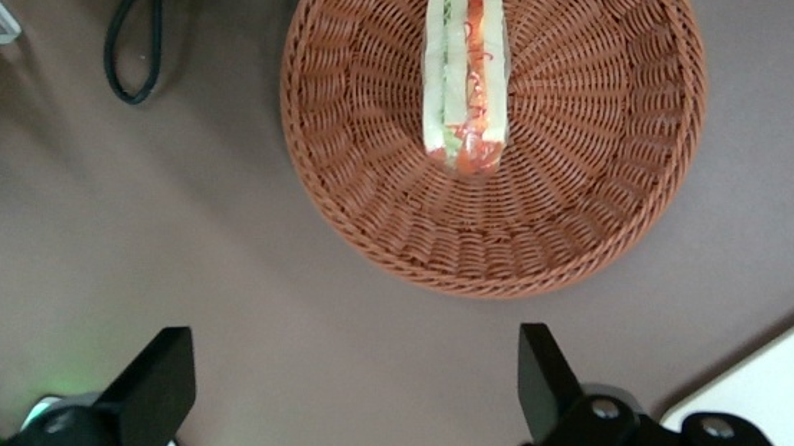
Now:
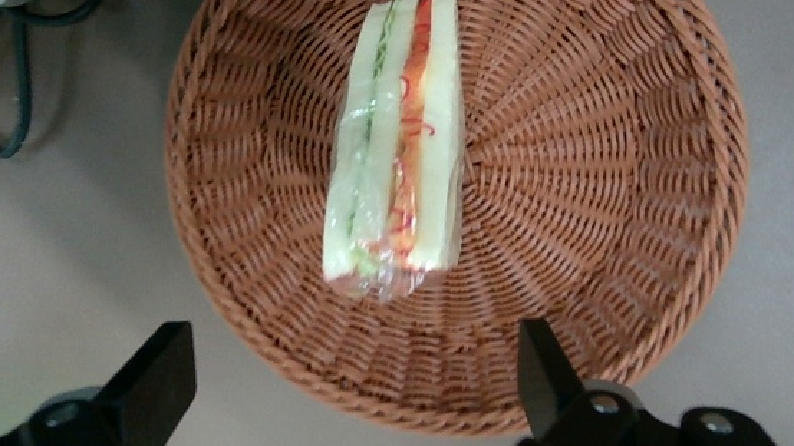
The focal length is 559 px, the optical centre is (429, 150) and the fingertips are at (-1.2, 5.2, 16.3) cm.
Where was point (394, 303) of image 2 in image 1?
[447, 207]
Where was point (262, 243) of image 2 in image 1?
[347, 160]
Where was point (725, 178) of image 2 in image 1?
[691, 92]
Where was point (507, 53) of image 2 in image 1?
[533, 11]
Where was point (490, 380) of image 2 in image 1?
[522, 258]
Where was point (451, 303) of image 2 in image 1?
[491, 204]
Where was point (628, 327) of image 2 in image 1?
[624, 209]
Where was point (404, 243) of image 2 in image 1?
[480, 125]
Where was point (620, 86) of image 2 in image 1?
[615, 35]
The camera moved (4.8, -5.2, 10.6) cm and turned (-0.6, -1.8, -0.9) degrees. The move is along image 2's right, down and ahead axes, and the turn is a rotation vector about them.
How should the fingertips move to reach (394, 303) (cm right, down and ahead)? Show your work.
In image 1: (447, 207)
Lens distortion: small
Corrected for the turn = (447, 207) rotated by (0.6, 1.8, 0.9) degrees = (464, 202)
Disparity in y = 202 - 303 = -101 px
Pixels from centre = 202 - 150 = 52 px
Depth = (focal length * move down - pixels from centre * move ahead) / disparity = (559 * (-5.2) - 52 * 10.6) / (-101) = (-2906.8 - 551.2) / (-101) = -3458 / (-101) = 34.2 cm
Right of the camera = (x - centre x) * depth / focal length = (394 - 429) * 34.2 / 559 = -2.1 cm
Down from the camera = (y - centre y) * depth / focal length = (303 - 150) * 34.2 / 559 = 9.4 cm
From the fingertips = (right, down, depth) - fingertips = (-2.1, 9.4, 34.2) - (-1.2, 5.2, 16.3) = (-0.9, 4.2, 17.9) cm
Would closing now pinch that exact spot? no
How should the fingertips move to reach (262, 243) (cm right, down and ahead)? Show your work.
In image 1: (347, 160)
Lens distortion: small
Corrected for the turn = (347, 160) rotated by (0.6, 1.8, 0.9) degrees = (365, 153)
Disparity in x = 365 - 262 = 103 px
Pixels from centre = 365 - 429 = -64 px
Depth = (focal length * move right - pixels from centre * move ahead) / disparity = (559 * 4.8 - (-64) * 10.6) / 103 = (2683.2 - (-678.4)) / 103 = 3361.6 / 103 = 32.6 cm
Right of the camera = (x - centre x) * depth / focal length = (262 - 429) * 32.6 / 559 = -9.7 cm
Down from the camera = (y - centre y) * depth / focal length = (243 - 150) * 32.6 / 559 = 5.4 cm
From the fingertips = (right, down, depth) - fingertips = (-9.7, 5.4, 32.6) - (-1.2, 5.2, 16.3) = (-8.5, 0.2, 16.3) cm
Would closing now pinch that exact spot? no
